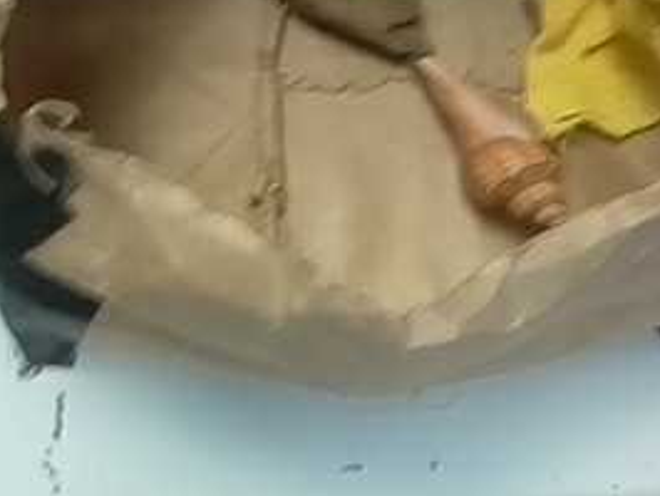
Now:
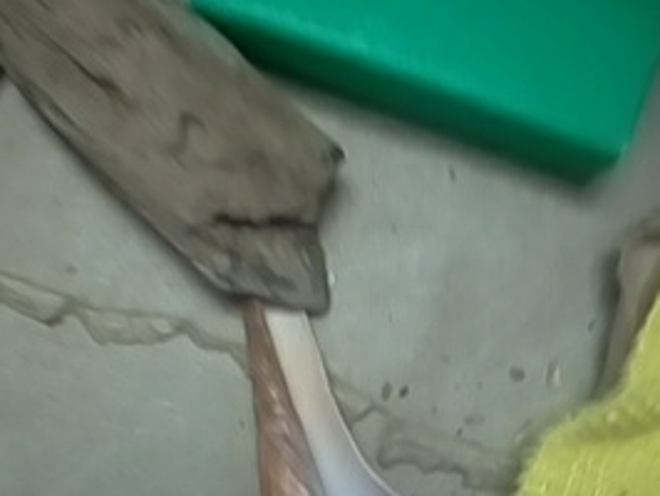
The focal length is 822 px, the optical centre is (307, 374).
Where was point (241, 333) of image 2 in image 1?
[409, 71]
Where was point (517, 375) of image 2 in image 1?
[510, 52]
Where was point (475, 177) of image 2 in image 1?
out of view
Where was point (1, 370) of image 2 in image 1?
[331, 114]
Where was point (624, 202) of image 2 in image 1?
out of view
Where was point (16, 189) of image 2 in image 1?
[310, 52]
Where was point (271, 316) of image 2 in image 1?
[418, 59]
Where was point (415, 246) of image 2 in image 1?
[457, 20]
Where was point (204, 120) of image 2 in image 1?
out of view
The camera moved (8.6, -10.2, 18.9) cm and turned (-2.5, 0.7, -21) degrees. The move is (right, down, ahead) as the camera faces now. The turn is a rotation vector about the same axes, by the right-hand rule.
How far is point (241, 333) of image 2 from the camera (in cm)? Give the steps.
Same point in image 1: (409, 71)
Lens distortion: small
Without the rotation = (409, 71) rotated by (2.5, -0.7, 21) degrees = (510, 87)
Shift in x = 510 − 241 = 269 px
Pixels from centre = 510 − 307 = 203 px
Depth = (focal length × move right − pixels from centre × move ahead) ÷ shift = (822 × 8.6 − 203 × 18.9) ÷ 269 = (7069.2 − 3836.7) ÷ 269 = 3232.5 ÷ 269 = 12.0 cm
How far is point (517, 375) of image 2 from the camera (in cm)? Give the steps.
Same point in image 1: (510, 52)
Lens distortion: small
Without the rotation = (510, 52) rotated by (2.5, -0.7, 21) degrees = (612, 106)
Shift in y = 106 − 375 = -269 px
Pixels from centre = 106 − 374 = -268 px
Depth = (focal length × move down − pixels from centre × move ahead) ÷ shift = (822 × (-10.2) − (-268) × 18.9) ÷ (-269) = (-8384.4 − (-5065.2)) ÷ (-269) = -3319.2 ÷ (-269) = 12.3 cm
